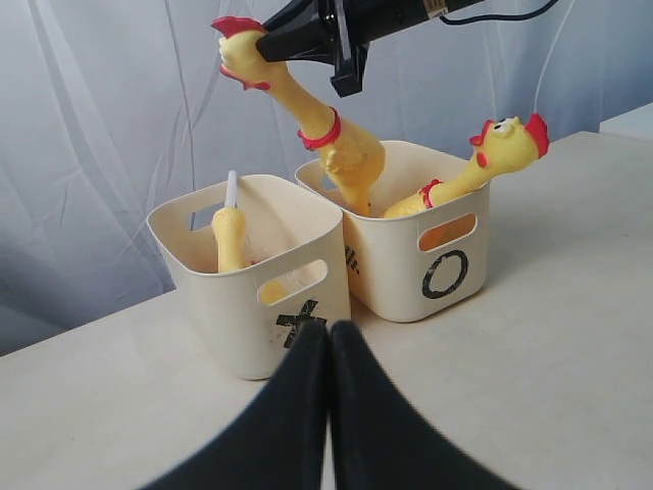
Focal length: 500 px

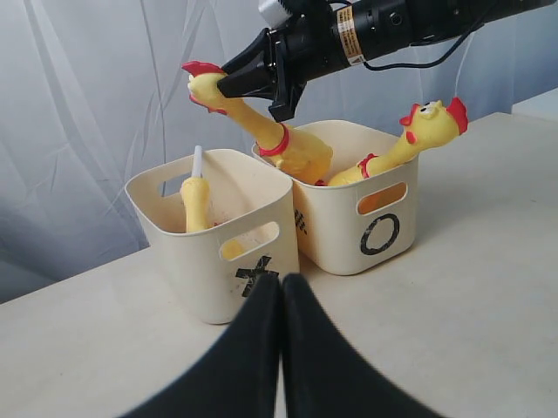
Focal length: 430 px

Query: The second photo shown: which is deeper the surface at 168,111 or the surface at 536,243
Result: surface at 168,111
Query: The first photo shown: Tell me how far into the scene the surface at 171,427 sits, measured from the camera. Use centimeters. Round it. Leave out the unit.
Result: 50
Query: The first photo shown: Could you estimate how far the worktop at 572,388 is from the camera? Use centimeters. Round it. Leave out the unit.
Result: 47
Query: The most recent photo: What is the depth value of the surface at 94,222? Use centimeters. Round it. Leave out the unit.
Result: 84
